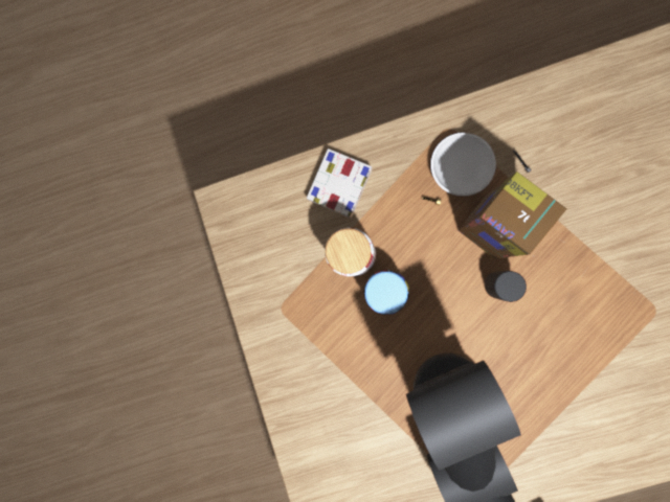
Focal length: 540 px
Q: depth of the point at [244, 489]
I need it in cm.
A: ~153.0 centimeters
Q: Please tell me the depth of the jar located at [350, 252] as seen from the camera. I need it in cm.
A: ~71.8 centimeters
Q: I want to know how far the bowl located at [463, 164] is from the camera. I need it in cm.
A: ~83.9 centimeters
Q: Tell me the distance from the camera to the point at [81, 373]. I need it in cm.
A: ~159.5 centimeters
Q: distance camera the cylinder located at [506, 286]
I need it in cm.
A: ~74.4 centimeters
